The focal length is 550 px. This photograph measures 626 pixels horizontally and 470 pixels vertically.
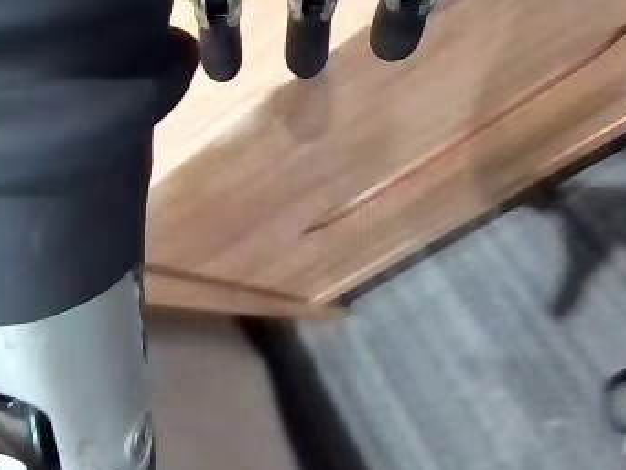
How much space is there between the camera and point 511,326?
2.053 ft

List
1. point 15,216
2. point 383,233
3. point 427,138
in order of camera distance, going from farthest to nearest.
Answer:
point 383,233
point 427,138
point 15,216

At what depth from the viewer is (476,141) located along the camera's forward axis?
410 mm

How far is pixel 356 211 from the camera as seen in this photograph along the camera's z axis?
435mm

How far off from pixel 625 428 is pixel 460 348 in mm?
155

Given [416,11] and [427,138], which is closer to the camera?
[416,11]

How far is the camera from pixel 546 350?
24.08 inches

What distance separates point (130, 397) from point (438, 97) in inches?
11.40

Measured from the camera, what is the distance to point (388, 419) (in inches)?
25.48

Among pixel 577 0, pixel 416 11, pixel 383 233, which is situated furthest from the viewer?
pixel 383 233

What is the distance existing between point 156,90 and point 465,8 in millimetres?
235

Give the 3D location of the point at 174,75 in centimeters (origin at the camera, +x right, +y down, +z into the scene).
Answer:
(-1.5, -1.8, 5.9)

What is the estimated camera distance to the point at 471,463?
615mm

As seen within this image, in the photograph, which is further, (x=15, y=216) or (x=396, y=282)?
(x=396, y=282)

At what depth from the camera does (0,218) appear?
0.174 ft

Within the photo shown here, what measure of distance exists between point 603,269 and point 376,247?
0.792 ft

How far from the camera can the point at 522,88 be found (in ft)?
1.184

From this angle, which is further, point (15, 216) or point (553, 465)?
point (553, 465)

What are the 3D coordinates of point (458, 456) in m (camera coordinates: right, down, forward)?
(0.146, 0.227, 0.619)

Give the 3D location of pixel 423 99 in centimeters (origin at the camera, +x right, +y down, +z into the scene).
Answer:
(6.2, -7.8, 32.4)

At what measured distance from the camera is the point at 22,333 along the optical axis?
0.061 m

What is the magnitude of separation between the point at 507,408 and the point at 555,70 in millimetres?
381

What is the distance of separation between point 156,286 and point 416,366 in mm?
349
